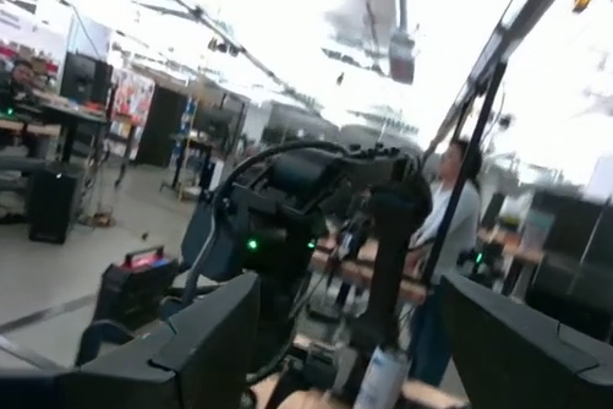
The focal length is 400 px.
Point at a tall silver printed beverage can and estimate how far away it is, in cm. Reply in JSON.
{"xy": [384, 375], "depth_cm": 58.7}
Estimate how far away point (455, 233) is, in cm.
190.6
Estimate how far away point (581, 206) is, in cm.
388.1
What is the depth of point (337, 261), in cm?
179.2
